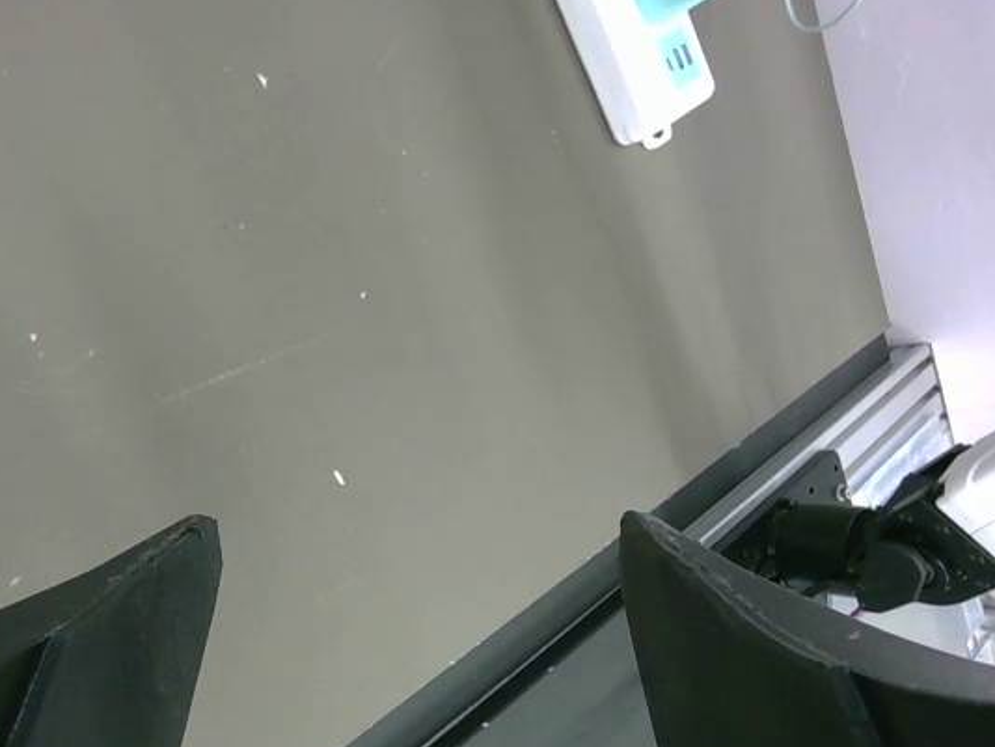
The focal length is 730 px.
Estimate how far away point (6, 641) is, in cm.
8.4
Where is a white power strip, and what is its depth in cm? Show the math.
Position in the image: (649, 73)
Edges: (589, 76), (694, 33)
Apparent span = sqrt((694 - 589)^2 + (76 - 33)^2) = 113 px
Actual span ≈ 7.0 cm
Depth = focal length * actual span / apparent span = 730 * 7.0 / 113 = 45.2 cm
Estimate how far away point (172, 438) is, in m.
0.308
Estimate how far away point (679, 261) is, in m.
0.493
